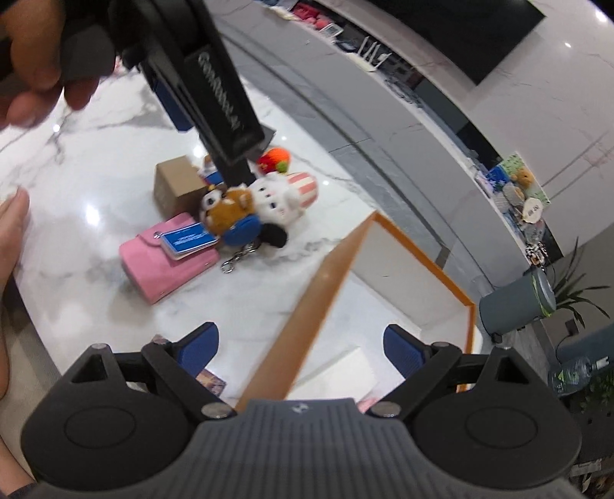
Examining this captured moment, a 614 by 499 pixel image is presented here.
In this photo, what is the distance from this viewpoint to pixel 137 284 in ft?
0.912

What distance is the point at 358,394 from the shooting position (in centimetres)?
32.0

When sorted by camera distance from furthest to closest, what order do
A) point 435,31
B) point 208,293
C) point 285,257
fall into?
point 435,31 → point 285,257 → point 208,293

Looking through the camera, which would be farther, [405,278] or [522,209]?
[522,209]

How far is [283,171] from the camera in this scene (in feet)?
1.460

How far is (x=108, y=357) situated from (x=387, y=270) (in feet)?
1.258

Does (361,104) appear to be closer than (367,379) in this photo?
No

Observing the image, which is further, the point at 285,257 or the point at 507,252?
the point at 507,252

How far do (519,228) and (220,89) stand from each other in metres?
1.833

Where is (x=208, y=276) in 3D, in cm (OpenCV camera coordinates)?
(-11.2, 2.1, 33.6)

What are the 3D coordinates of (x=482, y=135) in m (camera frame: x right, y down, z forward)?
(1.090, -0.747, 1.380)

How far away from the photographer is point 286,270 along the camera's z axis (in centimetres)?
39.1

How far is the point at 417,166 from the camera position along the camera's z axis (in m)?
1.500

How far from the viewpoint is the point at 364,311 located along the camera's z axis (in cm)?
41.7

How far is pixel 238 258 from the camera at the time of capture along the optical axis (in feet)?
1.187

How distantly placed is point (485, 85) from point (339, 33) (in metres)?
1.012

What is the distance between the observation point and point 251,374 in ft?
0.998

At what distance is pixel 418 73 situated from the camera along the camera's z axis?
4.647 feet

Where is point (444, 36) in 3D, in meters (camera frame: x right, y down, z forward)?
(0.796, -1.241, 1.096)

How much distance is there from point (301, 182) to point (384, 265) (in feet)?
0.543

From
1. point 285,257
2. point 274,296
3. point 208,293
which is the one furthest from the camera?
point 285,257

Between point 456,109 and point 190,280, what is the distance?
1791 millimetres

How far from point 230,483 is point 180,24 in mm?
124
